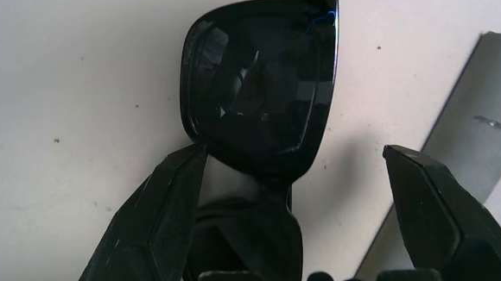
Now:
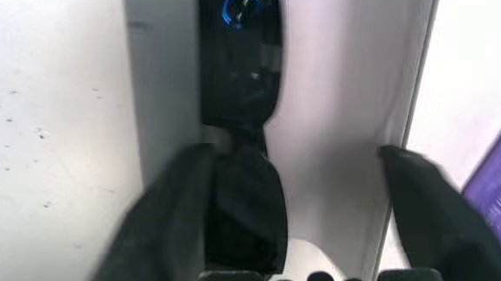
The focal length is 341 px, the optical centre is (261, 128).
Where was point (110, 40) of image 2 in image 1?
[413, 111]
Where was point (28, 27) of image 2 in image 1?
[371, 86]
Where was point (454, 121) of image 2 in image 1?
out of view
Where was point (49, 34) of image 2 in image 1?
[380, 95]
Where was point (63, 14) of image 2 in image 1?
[397, 84]
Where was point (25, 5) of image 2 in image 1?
[379, 71]
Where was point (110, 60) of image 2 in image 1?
[404, 125]
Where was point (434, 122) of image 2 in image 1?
out of view
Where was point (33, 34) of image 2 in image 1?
[371, 92]
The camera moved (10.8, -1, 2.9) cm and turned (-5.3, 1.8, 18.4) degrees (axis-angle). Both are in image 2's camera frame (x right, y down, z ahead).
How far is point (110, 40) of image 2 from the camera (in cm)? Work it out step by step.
In image 1: (413, 111)
Lens distortion: small
Corrected for the turn = (413, 111) rotated by (5.3, -1.8, -18.4) degrees = (385, 34)
Parallax in x = 385 - 110 = 275 px
Pixels from centre = 385 - 261 = 124 px
Depth = (focal length * move right - pixels from centre * move ahead) / parallax = (341 * 10.8 - 124 * 2.9) / 275 = (3682.8 - 359.6) / 275 = 3323.2 / 275 = 12.1 cm
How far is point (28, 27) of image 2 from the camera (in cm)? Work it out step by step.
In image 1: (371, 86)
Lens distortion: small
Corrected for the turn = (371, 86) rotated by (5.3, -1.8, -18.4) degrees = (337, 23)
Parallax in x = 337 - 28 = 309 px
Pixels from centre = 337 - 261 = 76 px
Depth = (focal length * move right - pixels from centre * move ahead) / parallax = (341 * 10.8 - 76 * 2.9) / 309 = (3682.8 - 220.4) / 309 = 3462.4 / 309 = 11.2 cm
